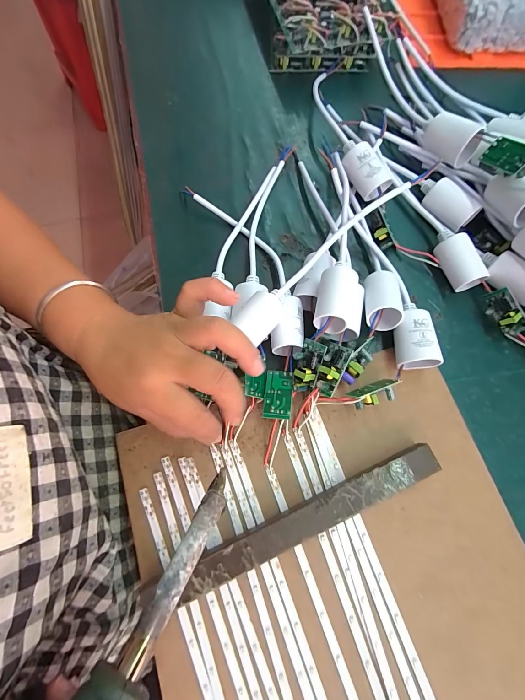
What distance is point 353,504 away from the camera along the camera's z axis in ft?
0.708

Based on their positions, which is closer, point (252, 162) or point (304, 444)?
point (304, 444)

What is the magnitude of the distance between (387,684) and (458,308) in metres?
0.276

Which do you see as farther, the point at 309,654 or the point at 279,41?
the point at 279,41

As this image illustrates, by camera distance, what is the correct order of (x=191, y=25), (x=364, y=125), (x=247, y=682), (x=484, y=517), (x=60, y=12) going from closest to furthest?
1. (x=247, y=682)
2. (x=484, y=517)
3. (x=364, y=125)
4. (x=191, y=25)
5. (x=60, y=12)

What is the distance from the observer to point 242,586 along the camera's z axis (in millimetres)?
216

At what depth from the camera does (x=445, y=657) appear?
0.665 feet

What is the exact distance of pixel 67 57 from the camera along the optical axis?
113.9cm

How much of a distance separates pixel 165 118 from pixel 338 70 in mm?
200

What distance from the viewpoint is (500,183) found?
0.262 meters

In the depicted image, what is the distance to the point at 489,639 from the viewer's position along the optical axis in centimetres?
21.0

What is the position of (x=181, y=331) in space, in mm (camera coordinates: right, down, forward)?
(-53, -12, 204)

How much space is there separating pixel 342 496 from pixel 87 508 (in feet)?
0.537

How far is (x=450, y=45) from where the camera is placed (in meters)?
0.352

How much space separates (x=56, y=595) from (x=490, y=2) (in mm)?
599

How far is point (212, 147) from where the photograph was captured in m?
0.324

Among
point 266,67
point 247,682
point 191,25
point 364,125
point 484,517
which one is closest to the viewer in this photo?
point 247,682

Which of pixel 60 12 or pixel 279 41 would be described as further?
pixel 60 12

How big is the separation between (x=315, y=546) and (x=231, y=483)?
0.240 feet

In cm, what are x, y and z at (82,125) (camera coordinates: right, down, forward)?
(-79.4, -98.6, 136.6)

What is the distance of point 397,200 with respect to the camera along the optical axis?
30.4cm

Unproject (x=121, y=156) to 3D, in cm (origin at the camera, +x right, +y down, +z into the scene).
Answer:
(-33.5, -45.9, 74.1)

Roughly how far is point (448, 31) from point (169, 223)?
371mm
